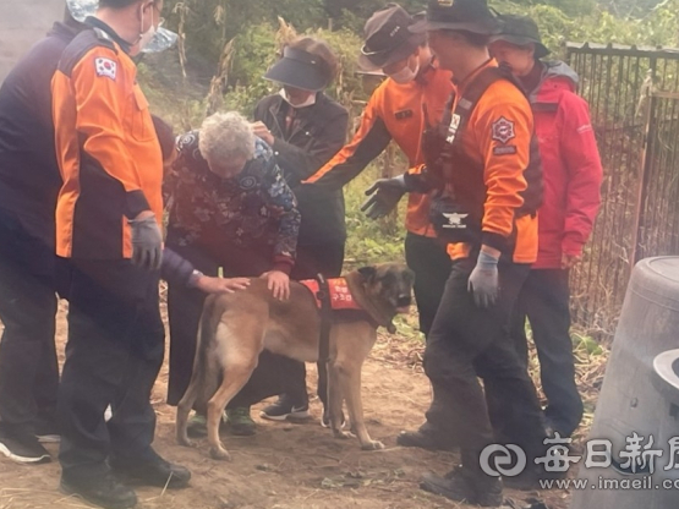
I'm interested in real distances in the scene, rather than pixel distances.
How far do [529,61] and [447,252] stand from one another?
1024mm

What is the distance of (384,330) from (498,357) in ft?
8.98

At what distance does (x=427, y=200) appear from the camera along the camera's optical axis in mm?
4635

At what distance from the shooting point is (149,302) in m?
3.70

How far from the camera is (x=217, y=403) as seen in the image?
4.42m

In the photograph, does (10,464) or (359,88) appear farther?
(359,88)

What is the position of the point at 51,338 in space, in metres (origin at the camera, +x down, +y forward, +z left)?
(0.37, 4.19, 1.28)

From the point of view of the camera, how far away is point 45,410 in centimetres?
430

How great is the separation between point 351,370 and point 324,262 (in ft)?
1.96

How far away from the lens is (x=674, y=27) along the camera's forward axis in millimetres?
9484

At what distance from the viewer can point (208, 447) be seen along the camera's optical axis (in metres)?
4.47

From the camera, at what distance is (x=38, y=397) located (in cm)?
427

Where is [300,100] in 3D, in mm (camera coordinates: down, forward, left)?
(-785, 4827, 200)

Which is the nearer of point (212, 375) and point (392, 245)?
point (212, 375)

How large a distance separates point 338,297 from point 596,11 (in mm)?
14991

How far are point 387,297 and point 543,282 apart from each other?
0.79 meters

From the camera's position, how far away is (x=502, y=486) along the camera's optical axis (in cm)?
419

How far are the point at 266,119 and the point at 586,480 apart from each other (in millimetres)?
2808

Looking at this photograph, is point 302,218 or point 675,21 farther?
point 675,21

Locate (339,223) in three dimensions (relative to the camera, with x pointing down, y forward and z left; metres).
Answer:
(-0.16, 4.95, 0.00)

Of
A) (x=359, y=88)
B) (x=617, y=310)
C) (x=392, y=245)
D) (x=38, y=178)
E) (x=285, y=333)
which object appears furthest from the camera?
(x=359, y=88)

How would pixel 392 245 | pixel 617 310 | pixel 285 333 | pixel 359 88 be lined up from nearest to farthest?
pixel 285 333, pixel 617 310, pixel 392 245, pixel 359 88

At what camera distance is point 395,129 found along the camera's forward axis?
479cm
